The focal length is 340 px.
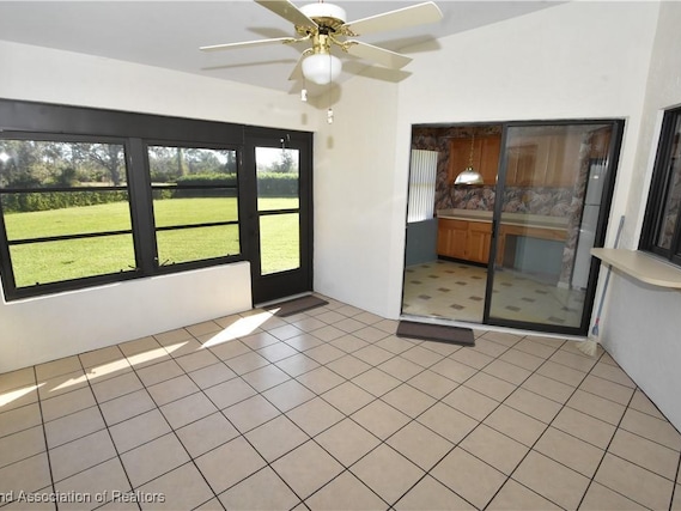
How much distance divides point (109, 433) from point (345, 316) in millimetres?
2610

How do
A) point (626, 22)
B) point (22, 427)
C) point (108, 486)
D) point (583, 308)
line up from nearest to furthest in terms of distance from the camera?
point (108, 486), point (22, 427), point (626, 22), point (583, 308)

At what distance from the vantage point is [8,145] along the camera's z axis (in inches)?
108

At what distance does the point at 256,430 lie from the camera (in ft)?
7.66

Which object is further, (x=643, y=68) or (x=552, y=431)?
(x=643, y=68)

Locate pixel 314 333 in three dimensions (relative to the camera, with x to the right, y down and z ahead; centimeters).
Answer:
(-30, 86, 380)

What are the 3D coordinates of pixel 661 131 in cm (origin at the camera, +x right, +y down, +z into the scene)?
(262, -102, 289)

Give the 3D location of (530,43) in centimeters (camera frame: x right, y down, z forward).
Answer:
(170, -190, 313)

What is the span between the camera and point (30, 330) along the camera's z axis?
295 cm

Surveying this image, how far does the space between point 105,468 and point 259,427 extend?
91 centimetres

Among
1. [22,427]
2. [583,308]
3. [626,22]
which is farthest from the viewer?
[583,308]

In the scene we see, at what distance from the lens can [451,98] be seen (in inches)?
138

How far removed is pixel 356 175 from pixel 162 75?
7.53 feet

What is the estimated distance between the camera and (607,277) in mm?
3418

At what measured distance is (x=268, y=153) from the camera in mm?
4337

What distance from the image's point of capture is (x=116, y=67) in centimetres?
304

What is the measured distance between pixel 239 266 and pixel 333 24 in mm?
3068

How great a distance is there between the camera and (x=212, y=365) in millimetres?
3103

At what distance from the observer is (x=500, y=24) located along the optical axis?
125 inches

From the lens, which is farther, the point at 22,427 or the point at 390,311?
the point at 390,311

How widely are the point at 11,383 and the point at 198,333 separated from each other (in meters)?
1.52

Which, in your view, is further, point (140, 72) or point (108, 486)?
point (140, 72)

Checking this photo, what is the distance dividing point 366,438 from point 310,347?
4.32 feet
